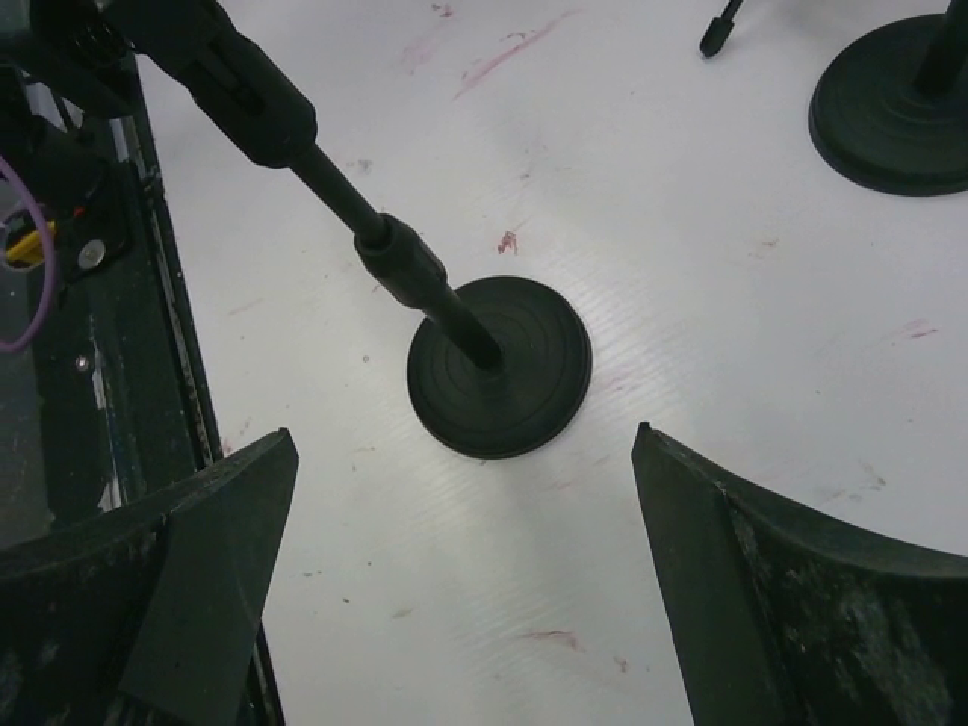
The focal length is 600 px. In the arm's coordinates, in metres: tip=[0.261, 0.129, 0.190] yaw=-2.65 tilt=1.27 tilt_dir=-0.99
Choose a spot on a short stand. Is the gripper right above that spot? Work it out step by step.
Short stand: pixel (888, 109)
Where the gripper would land: (580, 528)
Gap right in the picture ≈ 0.185 m
Gap up in the picture ≈ 0.206 m
Picture right, in the arm's axes = (cos(yaw), sin(yaw)) = (cos(-2.65), sin(-2.65)) = (-0.882, -0.472)
Picture up, in the arm's axes = (-sin(yaw), cos(yaw)) = (0.472, -0.882)
Move = gap right × picture right + gap up × picture up = 0.185 × (-0.882, -0.472) + 0.206 × (0.472, -0.882) = (-0.066, -0.269) m
Goal = tip + move = (0.261, 0.129) + (-0.066, -0.269) = (0.195, -0.140) m
Length of the move = √((-0.066)² + (-0.269)²) = 0.277 m
Lined up (within 0.02 m)? 0.277 ≥ 0.02, so no
